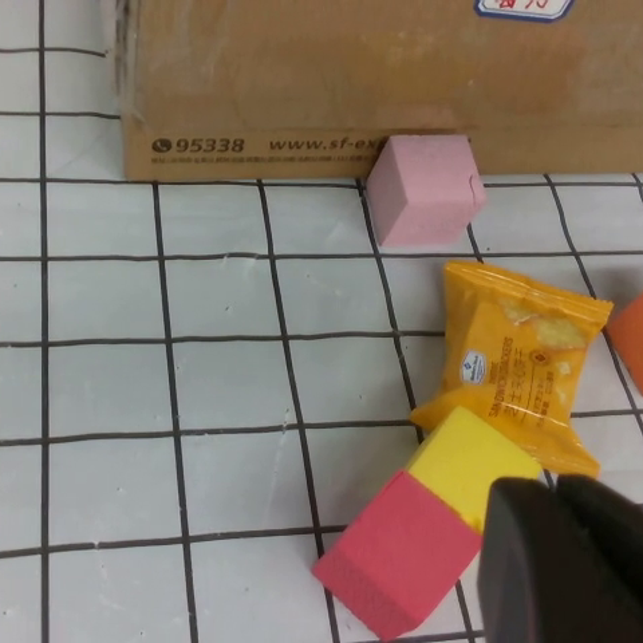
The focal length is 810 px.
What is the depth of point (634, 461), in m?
0.345
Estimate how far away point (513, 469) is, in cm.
29.3
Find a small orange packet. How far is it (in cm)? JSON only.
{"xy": [521, 334], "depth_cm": 33.2}
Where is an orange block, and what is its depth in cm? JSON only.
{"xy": [636, 331], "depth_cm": 36.3}
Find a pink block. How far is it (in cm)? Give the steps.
Location: (426, 190)
Edges: (367, 190), (484, 190)
Size in pixels = 484 - 367 = 117 px
True size ≈ 5.4 cm
Depth = focal length · true size / size in pixels = 810 · 5.4 / 117 = 37.4 cm
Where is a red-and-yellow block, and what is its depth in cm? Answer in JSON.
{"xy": [465, 456], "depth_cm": 29.3}
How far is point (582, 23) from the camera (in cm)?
31.6
